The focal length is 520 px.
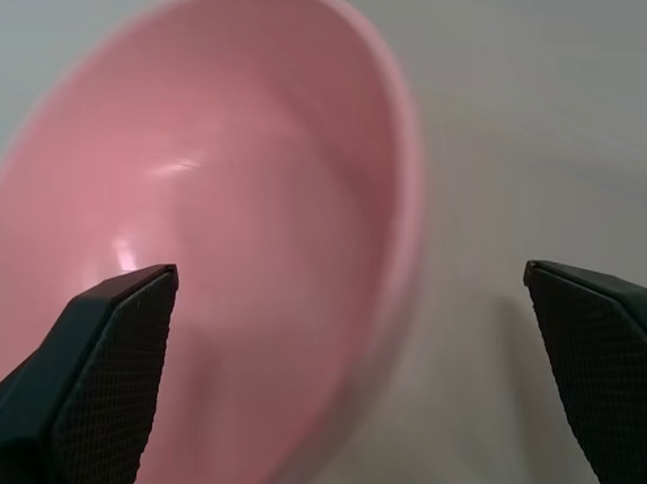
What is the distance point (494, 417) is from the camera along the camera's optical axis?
11.0cm

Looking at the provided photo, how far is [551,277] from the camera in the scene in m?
0.096

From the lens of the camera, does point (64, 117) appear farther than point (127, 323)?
Yes

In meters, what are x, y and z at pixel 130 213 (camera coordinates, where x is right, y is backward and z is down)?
(-0.069, -0.182, -0.010)

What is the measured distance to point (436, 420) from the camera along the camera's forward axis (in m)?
0.113

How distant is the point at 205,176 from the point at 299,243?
0.050 metres

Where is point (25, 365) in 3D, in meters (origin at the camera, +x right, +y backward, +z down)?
(-0.037, -0.063, 0.015)

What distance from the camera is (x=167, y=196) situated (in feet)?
0.597

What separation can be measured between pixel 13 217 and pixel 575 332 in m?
0.171

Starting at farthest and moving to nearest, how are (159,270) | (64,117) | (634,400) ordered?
1. (64,117)
2. (159,270)
3. (634,400)

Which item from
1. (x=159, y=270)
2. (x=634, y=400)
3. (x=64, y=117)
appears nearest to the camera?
(x=634, y=400)

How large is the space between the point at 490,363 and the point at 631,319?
0.042 meters

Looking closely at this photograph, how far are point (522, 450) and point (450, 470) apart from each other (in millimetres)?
15

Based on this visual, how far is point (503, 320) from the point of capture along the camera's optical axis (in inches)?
4.41

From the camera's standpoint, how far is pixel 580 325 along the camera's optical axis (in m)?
0.085

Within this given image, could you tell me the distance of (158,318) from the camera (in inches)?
3.56

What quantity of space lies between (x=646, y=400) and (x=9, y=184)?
0.184 meters

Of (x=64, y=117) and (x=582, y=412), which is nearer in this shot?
(x=582, y=412)

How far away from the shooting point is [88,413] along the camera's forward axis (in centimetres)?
6.2

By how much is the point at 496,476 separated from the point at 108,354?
0.270 feet

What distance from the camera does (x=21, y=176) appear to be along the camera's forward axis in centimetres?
17.1

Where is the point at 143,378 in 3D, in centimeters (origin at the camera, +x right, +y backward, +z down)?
(-2.9, -8.1, 2.2)

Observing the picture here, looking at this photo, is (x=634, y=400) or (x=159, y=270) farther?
(x=159, y=270)
